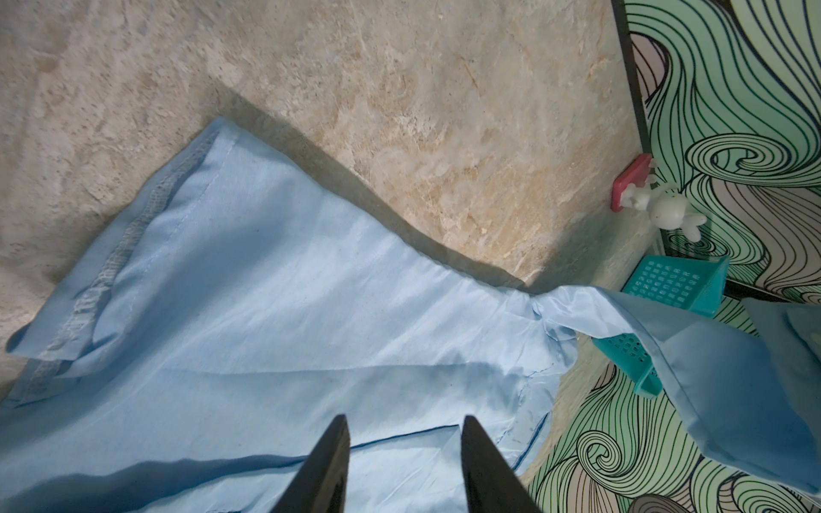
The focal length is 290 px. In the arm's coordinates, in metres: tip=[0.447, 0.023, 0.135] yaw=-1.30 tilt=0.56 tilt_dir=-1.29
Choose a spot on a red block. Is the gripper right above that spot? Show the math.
Red block: at (628, 177)
Where the gripper would land: (305, 276)
Error right in the image: about 0.421 m
Error up in the image: about 0.014 m
Image right, in the arm's axes = (cos(yaw), sin(yaw)) = (cos(-1.30), sin(-1.30)) = (0.267, -0.964)
Image up, in the arm's axes = (-sin(yaw), cos(yaw)) = (0.964, 0.267)
Move = error right * image right + error up * image up = 0.421 * (0.267, -0.964) + 0.014 * (0.964, 0.267) = (0.126, -0.402) m
Target = tip + move = (0.447, 0.023) + (0.126, -0.402) = (0.573, -0.379) m
Length of the move = sqrt(0.126^2 + (-0.402)^2) = 0.421 m
Lined up (within 0.02 m)? 0.421 >= 0.02, so no
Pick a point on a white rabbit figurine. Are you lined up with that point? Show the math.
White rabbit figurine: at (671, 212)
Where the gripper would land: (305, 276)
Error right in the image: about 0.401 m
Error up in the image: about -0.012 m (measured parallel to the ground, though from here the point appears above the landing spot)
Image right, in the arm's axes = (cos(yaw), sin(yaw)) = (cos(-1.30), sin(-1.30)) = (0.267, -0.964)
Image up, in the arm's axes = (-sin(yaw), cos(yaw)) = (0.964, 0.267)
Move = error right * image right + error up * image up = 0.401 * (0.267, -0.964) + (-0.012) * (0.964, 0.267) = (0.095, -0.390) m
Target = tip + move = (0.447, 0.023) + (0.095, -0.390) = (0.542, -0.367) m
Length of the move = sqrt(0.095^2 + (-0.390)^2) = 0.401 m
Lined up (within 0.02 m)? 0.401 >= 0.02, so no
